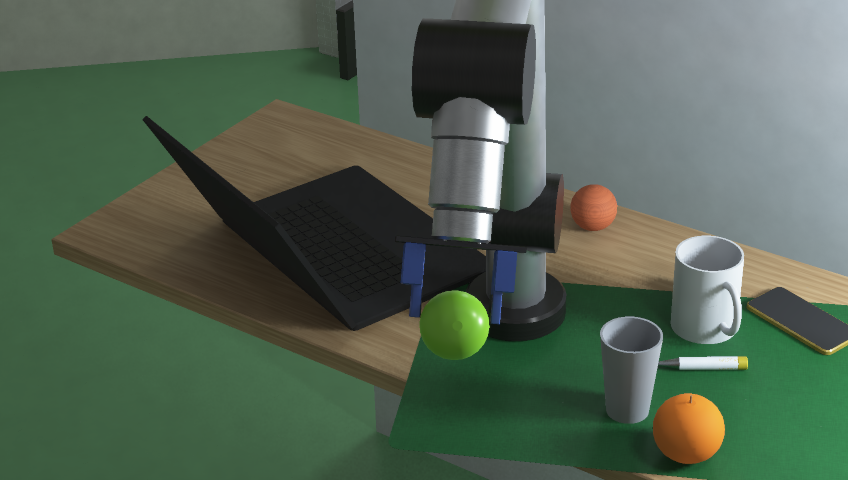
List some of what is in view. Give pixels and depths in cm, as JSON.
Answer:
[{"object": "marker", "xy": [706, 363], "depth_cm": 197.4}, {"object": "mug", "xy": [707, 289], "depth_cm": 198.6}]

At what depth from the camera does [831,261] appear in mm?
2443

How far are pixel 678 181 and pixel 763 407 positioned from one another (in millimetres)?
689

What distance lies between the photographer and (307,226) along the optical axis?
2.273m

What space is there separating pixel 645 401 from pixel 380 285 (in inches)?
17.01

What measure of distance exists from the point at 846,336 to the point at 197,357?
5.998ft

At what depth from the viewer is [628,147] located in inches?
101.06

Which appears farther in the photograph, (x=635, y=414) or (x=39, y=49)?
(x=39, y=49)

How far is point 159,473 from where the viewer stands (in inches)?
125.54

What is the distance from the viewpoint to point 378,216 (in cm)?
229.3

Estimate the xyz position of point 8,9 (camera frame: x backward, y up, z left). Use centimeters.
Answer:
(-466.3, 67.9, 122.5)

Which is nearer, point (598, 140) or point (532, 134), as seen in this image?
point (532, 134)

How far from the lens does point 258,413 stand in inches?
131.64

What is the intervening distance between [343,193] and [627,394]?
65.2cm

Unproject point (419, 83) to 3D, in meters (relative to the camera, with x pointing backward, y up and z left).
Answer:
(-1.551, 0.153, 0.004)

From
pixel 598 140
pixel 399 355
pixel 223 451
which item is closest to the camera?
pixel 399 355

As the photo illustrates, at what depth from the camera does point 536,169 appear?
6.330 feet

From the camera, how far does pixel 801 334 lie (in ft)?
6.656
